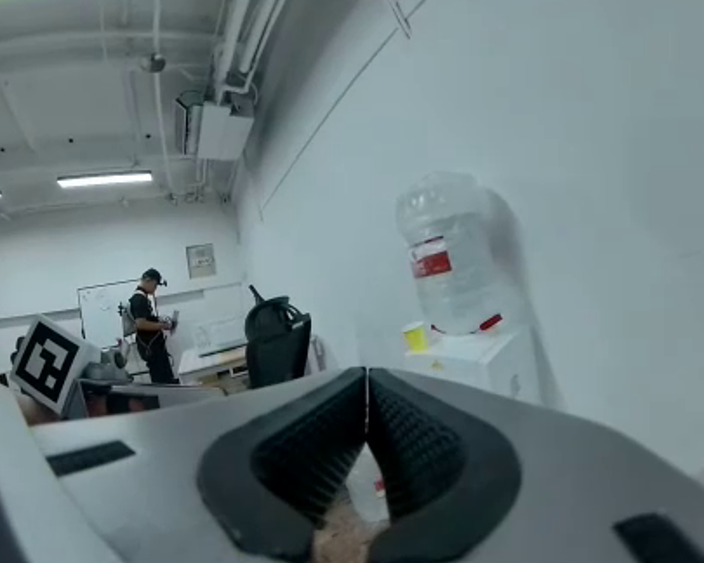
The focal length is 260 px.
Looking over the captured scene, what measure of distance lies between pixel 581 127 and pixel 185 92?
2832mm

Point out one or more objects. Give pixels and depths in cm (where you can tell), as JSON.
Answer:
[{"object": "dispenser", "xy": [485, 358], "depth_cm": 58.7}, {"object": "person", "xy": [150, 313]}]

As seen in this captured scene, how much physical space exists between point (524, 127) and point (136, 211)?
491.8 cm

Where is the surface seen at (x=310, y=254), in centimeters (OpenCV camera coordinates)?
(-32.1, -20.1, 199.7)

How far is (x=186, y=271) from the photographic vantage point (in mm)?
3929

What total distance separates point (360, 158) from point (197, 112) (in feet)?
6.100

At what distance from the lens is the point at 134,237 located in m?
3.456

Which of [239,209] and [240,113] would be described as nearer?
[240,113]

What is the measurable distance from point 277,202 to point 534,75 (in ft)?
7.617

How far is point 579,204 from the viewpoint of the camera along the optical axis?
527mm

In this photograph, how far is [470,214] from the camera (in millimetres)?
668

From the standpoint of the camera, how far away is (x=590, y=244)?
20.88 inches

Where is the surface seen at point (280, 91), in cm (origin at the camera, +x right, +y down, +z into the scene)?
(-68.3, -169.7, 196.9)

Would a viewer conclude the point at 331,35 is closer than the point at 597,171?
No

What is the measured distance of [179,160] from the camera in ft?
9.917

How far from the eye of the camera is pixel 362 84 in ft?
3.653

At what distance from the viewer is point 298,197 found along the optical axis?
1.996m

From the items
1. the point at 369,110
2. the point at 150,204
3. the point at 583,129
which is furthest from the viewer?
the point at 150,204
